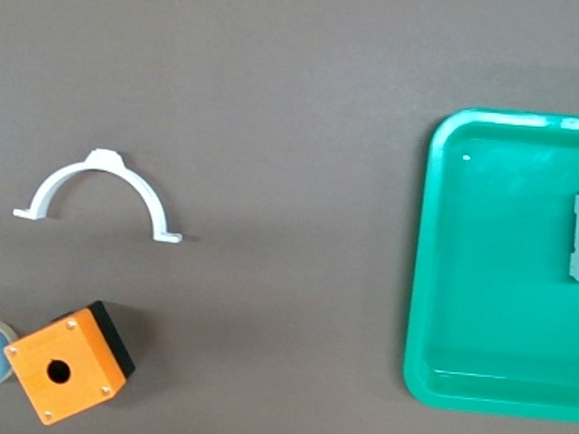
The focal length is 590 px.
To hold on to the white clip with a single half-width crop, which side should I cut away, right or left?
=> right
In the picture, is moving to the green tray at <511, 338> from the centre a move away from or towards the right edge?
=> towards
